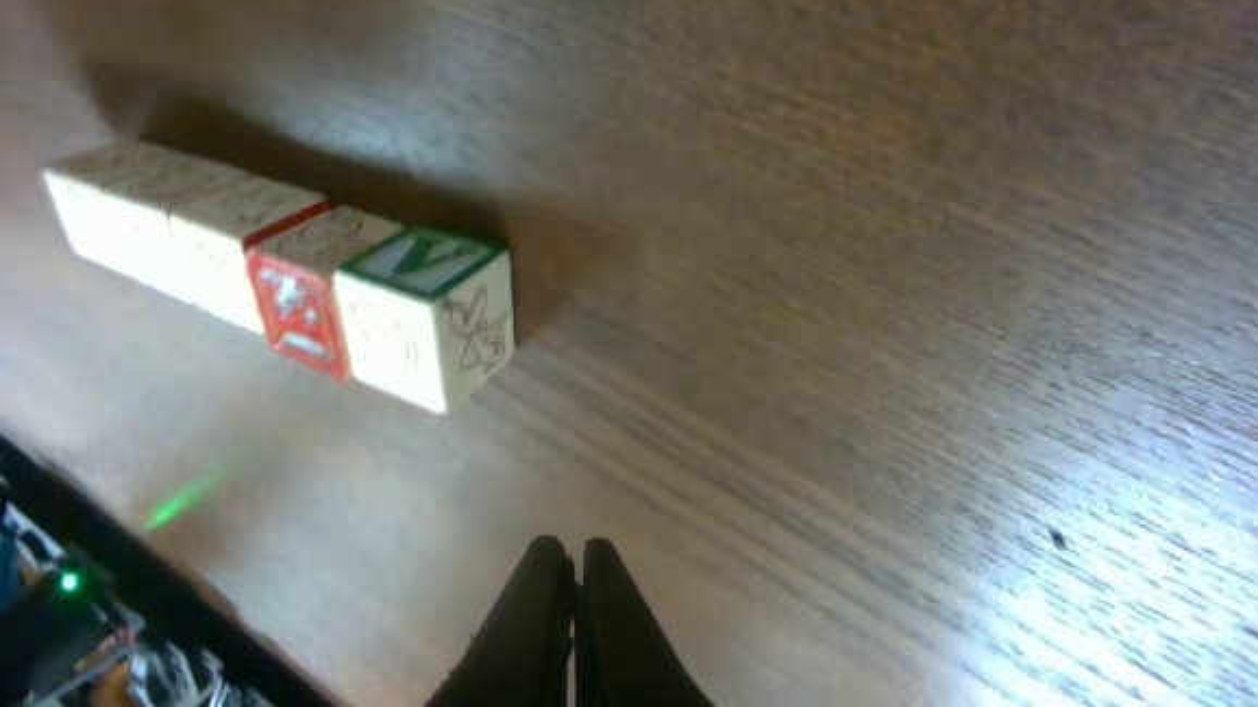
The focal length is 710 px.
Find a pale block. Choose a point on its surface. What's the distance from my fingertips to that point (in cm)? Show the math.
Where the fingertips would meet: at (566, 573), depth ≈ 9.5 cm
Pale block: at (423, 290), depth ≈ 15.0 cm
Ahead = object depth - fingertip depth = 15.0 - 9.5 = 5.5 cm
Right of the fingertips ≈ -3.1 cm
Down from the fingertips ≈ -4.0 cm
Straight-line distance = sqrt(ahead^2 + right^2 + down^2) = sqrt(5.5^2 + (-3.1)^2 + (-4.0)^2) = 7.5 cm
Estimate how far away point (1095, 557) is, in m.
0.128
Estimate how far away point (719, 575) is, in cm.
18.4
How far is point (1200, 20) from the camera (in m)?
0.088
